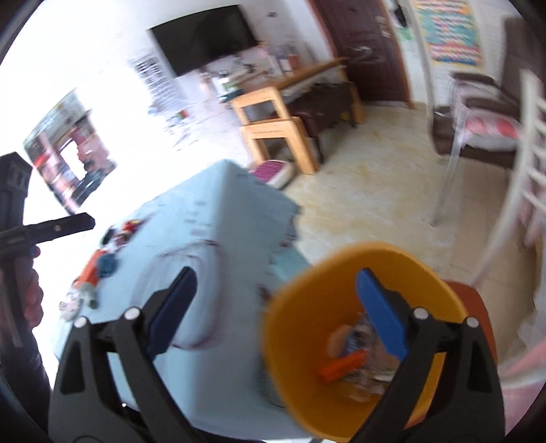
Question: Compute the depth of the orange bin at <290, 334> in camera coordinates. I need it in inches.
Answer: 9.9

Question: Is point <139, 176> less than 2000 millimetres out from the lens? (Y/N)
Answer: Y

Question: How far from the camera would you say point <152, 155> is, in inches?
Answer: 53.4

